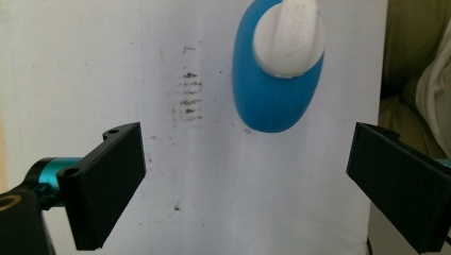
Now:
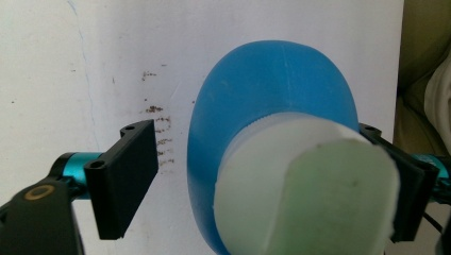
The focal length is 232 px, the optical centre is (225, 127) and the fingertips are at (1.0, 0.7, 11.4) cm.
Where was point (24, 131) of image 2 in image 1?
[90, 87]
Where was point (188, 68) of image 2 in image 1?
[219, 45]
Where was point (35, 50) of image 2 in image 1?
[107, 26]
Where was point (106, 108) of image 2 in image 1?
[154, 73]
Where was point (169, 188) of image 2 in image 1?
[196, 140]
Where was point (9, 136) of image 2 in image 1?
[78, 90]
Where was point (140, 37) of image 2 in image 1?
[185, 20]
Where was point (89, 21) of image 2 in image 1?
[149, 7]
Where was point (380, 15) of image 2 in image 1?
[368, 13]
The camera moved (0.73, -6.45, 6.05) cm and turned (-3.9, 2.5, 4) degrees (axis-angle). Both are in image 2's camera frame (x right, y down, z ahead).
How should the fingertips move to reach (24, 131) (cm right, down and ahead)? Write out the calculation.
Same point in image 1: (90, 87)
Lens distortion: small
Corrected for the turn = (90, 87) rotated by (3.9, -2.5, -4) degrees = (71, 80)
Disparity in y = 80 - 131 = -51 px
Pixels from centre = 80 - 127 = -47 px
Depth = (focal length × move down - pixels from centre × move ahead) / disparity = (232 × (-6.45) - (-47) × 6.05) / (-51) = (-1496.4 - (-284.35)) / (-51) = -1212.05 / (-51) = 23.8 cm
Right of the camera ≈ -20.8 cm
Down from the camera ≈ 0.4 cm
From the fingertips = (right, down, depth) - fingertips = (-20.8, 0.4, 23.8) - (1.0, 0.7, 11.4) = (-21.8, -0.3, 12.4) cm
Between the fingers? no
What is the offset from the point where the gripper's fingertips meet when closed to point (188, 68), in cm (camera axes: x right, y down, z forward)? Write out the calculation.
Same point in image 1: (219, 45)
Lens distortion: small
Corrected for the turn = (219, 45) rotated by (3.9, -2.5, -4) degrees = (202, 28)
Disparity in y = 28 - 68 = -40 px
Pixels from centre = 28 - 127 = -99 px
Depth = (focal length × move down - pixels from centre × move ahead) / disparity = (232 × (-6.45) - (-99) × 6.05) / (-40) = (-1496.4 - (-598.95)) / (-40) = -897.45 / (-40) = 22.4 cm
Right of the camera = (x - centre x) × depth / focal length = (188 - 225) × 22.4 / 232 = -3.6 cm
Down from the camera = (y - centre y) × depth / focal length = (68 - 127) × 22.4 / 232 = -5.7 cm
From the fingertips = (right, down, depth) - fingertips = (-3.6, -5.7, 22.4) - (1.0, 0.7, 11.4) = (-4.6, -6.4, 11.0) cm
Between the fingers? no
